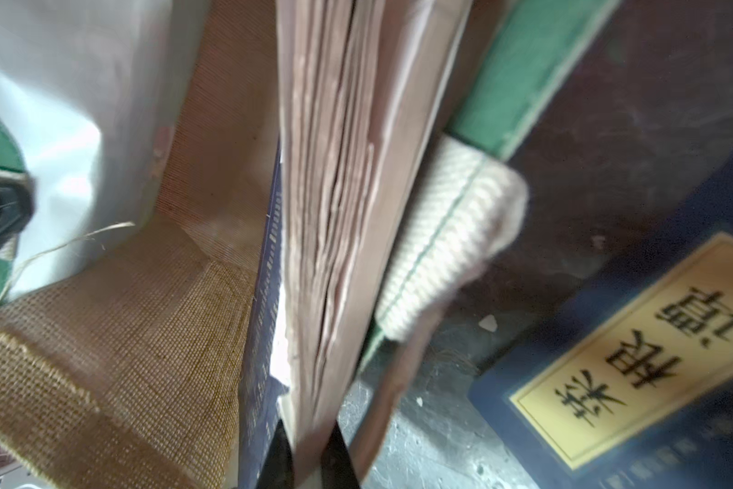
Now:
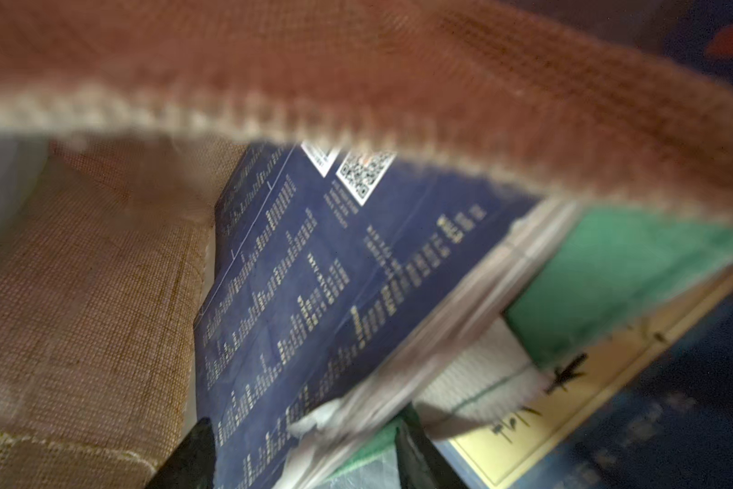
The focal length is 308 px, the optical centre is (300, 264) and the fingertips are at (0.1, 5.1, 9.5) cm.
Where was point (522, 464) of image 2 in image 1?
[603, 443]
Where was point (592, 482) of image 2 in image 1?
[671, 464]
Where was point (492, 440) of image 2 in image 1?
[572, 421]
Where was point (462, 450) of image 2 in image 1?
[537, 425]
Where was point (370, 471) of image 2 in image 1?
[434, 448]
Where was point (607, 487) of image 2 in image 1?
[690, 470]
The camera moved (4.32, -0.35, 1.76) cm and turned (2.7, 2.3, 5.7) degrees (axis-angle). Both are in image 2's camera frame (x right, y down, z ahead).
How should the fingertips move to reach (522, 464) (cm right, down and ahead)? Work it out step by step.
Same point in image 1: (603, 443)
Lens distortion: small
Without the rotation = (603, 443) rotated by (-2.7, -2.3, -5.7) degrees = (603, 425)
Disparity in x = 603 − 522 = 81 px
Pixels from centre = 603 − 300 = 303 px
Depth = (focal length × move right − pixels from centre × move ahead) / disparity = (308 × 4.32 − 303 × 1.76) / 81 = (1330.56 − 533.28) / 81 = 797.28 / 81 = 9.8 cm
Right of the camera ≈ 7.1 cm
Down from the camera ≈ 6.0 cm
Offset = (right, down, depth) − fingertips = (7.1, 6.0, 9.8) − (0.1, 5.1, 9.5) = (7.0, 0.9, 0.3) cm
Would the fingertips close on that exact spot? no
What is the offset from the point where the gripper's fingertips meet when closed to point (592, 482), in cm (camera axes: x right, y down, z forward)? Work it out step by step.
Same point in image 1: (671, 464)
Lens distortion: small
Without the rotation = (671, 464) rotated by (-2.7, -2.3, -5.7) degrees = (670, 438)
Disparity in x = 670 − 592 = 78 px
Pixels from centre = 670 − 300 = 370 px
Depth = (focal length × move right − pixels from centre × move ahead) / disparity = (308 × 4.32 − 370 × 1.76) / 78 = (1330.56 − 651.2) / 78 = 679.36 / 78 = 8.7 cm
Right of the camera ≈ 8.3 cm
Down from the camera ≈ 5.8 cm
Offset = (right, down, depth) − fingertips = (8.3, 5.8, 8.7) − (0.1, 5.1, 9.5) = (8.2, 0.7, -0.8) cm
Would the fingertips close on that exact spot? no
